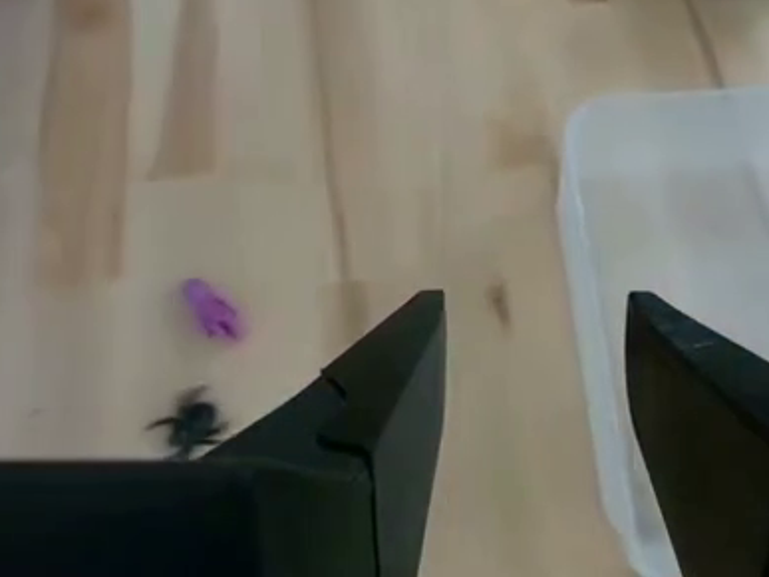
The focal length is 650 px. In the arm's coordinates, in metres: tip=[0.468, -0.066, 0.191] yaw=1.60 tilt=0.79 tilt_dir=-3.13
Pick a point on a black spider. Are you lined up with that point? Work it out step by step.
Black spider: pixel (197, 424)
Spot straight below the gripper: (496, 442)
Offset right in the picture ≈ -0.128 m
Offset up in the picture ≈ 0.006 m
Picture right, in the arm's axes = (cos(yaw), sin(yaw)) = (cos(1.60), sin(1.60)) = (-0.029, 1.000)
Picture up, in the arm's axes = (-sin(yaw), cos(yaw)) = (-1.000, -0.029)
Move = offset right × picture right + offset up × picture up = -0.128 × (-0.029, 1.000) + 0.006 × (-1.000, -0.029) = (-0.002, -0.128) m
New position = tip + move = (0.468, -0.066) + (-0.002, -0.128) = (0.466, -0.194) m
Distance to move = √((-0.002)² + (-0.128)²) = 0.128 m
Lined up (within 0.02 m)? 0.128 ≥ 0.02, so no
